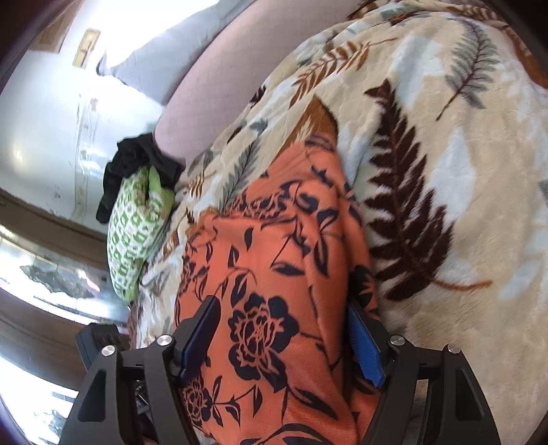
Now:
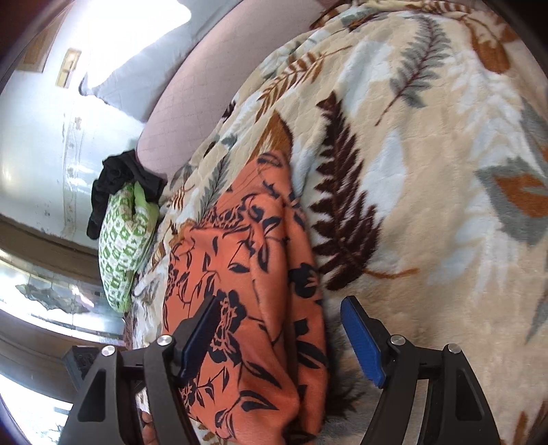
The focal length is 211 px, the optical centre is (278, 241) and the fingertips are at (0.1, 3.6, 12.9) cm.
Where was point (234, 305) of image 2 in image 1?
[279, 315]
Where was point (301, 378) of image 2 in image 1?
[354, 404]
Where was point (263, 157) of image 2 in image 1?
[312, 139]
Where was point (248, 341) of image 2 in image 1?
[301, 364]
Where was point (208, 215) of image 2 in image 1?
[235, 203]
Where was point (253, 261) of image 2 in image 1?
[309, 262]
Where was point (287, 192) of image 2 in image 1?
[342, 181]
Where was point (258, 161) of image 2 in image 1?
[305, 143]
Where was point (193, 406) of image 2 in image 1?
[207, 422]
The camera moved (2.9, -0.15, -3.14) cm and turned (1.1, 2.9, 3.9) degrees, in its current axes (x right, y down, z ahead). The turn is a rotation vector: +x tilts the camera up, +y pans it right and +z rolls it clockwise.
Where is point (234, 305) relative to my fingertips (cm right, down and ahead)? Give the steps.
In image 1: (279, 315)
Lens distortion: small
Without the rotation = (279, 315) rotated by (-1.1, -2.9, -3.9) degrees = (274, 320)
Shift in x = 274 − 234 = 40 px
Pixels from centre = 274 − 278 = -4 px
Depth = (focal length × move right − pixels from centre × move ahead) / shift = (211 × 2.9 − (-4) × (-3.14)) / 40 = (611.9 − 12.56) / 40 = 599.34 / 40 = 15.0 cm
Right of the camera ≈ -3.2 cm
Down from the camera ≈ 4.8 cm
Offset = (right, down, depth) − fingertips = (-3.2, 4.8, 15.0) − (0.1, 3.6, 12.9) = (-3.3, 1.2, 2.1) cm
If I closed now, would that point be between the fingertips? no
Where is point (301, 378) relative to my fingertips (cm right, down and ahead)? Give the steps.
In image 1: (354, 404)
Lens distortion: too large to triangulate
Depth by eye ≈ 11.3 cm
Right of the camera ≈ 1.5 cm
Down from the camera ≈ 8.7 cm
Offset = (right, down, depth) − fingertips = (1.5, 8.7, 11.3) − (0.1, 3.6, 12.9) = (1.4, 5.1, -1.6) cm
If I closed now, would that point be between the fingertips? no
